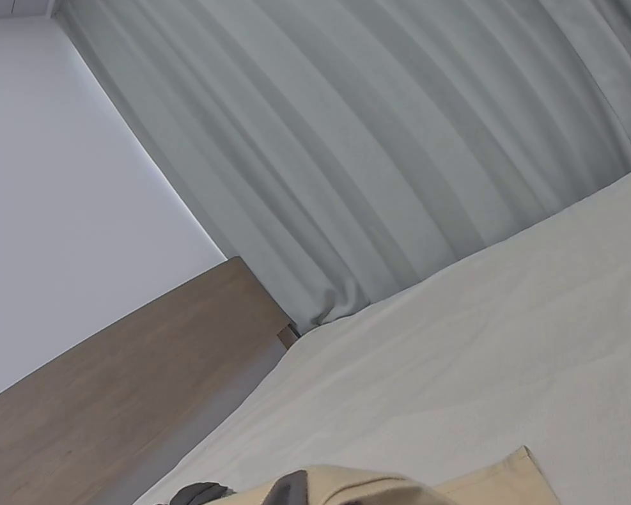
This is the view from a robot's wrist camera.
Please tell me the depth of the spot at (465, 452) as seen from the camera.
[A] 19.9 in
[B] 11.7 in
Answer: B
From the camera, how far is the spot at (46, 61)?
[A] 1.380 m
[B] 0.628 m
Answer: A
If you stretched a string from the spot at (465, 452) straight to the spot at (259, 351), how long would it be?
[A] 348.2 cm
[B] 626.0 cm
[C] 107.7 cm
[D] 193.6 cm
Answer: C
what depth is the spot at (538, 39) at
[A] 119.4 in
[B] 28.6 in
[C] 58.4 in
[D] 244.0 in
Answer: B
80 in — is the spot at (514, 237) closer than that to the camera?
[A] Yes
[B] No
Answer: A
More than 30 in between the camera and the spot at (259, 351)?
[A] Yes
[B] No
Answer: A
